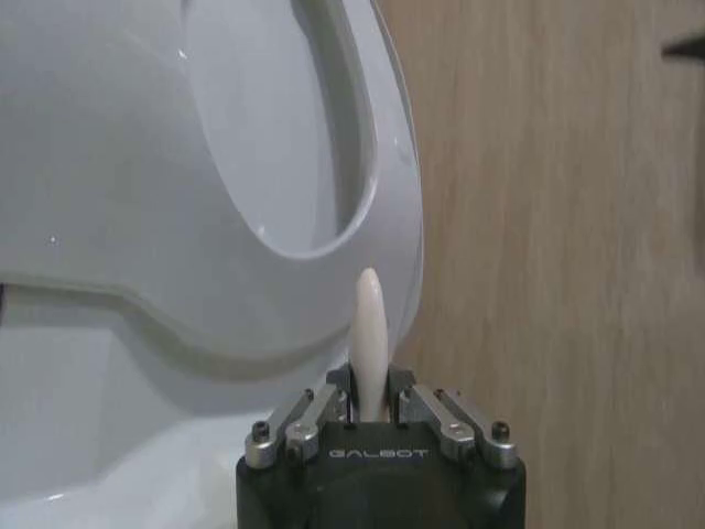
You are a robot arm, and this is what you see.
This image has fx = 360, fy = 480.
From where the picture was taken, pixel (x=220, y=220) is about 24.4 centimetres away.
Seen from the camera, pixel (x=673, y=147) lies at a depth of 51.7 centimetres.
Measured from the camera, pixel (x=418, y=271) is 42.5 centimetres away.
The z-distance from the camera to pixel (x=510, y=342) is 62.6 centimetres.
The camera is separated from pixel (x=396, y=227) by 38.6 centimetres.
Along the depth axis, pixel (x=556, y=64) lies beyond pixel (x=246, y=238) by 38.2 centimetres.
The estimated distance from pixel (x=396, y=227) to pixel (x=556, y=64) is 47.8 centimetres.
